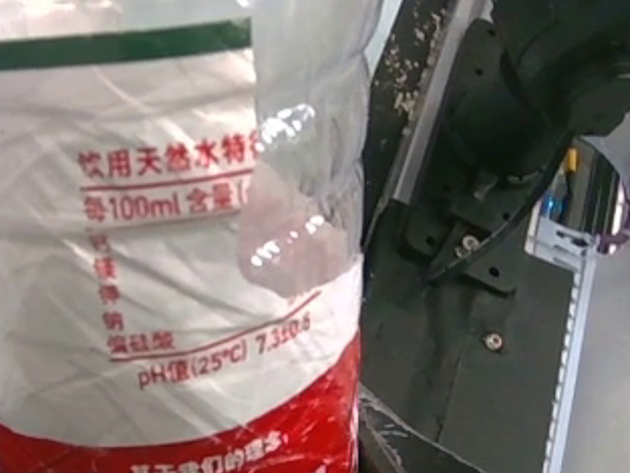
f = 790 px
Query: Checking: how far is the point at (232, 119) from my camera right now (cm)? Use a full sentence.
Result: The point at (232, 119) lies at roughly 6.9 centimetres from the camera.
Query: Give me the depth of the point at (465, 369). (Unit: cm) Use a full sentence.
Result: Looking through the camera, the point at (465, 369) is about 43.1 centimetres away.
Query: How far from the camera would you say the point at (357, 51) is (cm)? Use a full sentence.
Result: In camera coordinates, the point at (357, 51) has a depth of 8.2 centimetres.
Query: Judging from the image, how far is the point at (494, 248) from the point at (465, 369) (cm)? Use a full sentence.
Result: A straight line from the point at (494, 248) to the point at (465, 369) would be 7.6 centimetres long.
Query: Say which is nearer to the lens: the point at (224, 67) or the point at (538, 119). Use a full sentence.
Result: Measured from the camera, the closer of the point at (224, 67) and the point at (538, 119) is the point at (224, 67).
Query: Report the depth value at the point at (554, 41). (Unit: cm) Use a full sentence.
Result: Along the camera's viewing axis, the point at (554, 41) is 39.1 centimetres out.
Query: is the point at (494, 248) further away than 60 centimetres from cam
(yes/no)
Result: No.
Query: Measure the straight-line distance from the point at (538, 119) to the point at (357, 51). (Unit: cm) Use a full sentence.
Result: The point at (538, 119) and the point at (357, 51) are 38.2 centimetres apart.
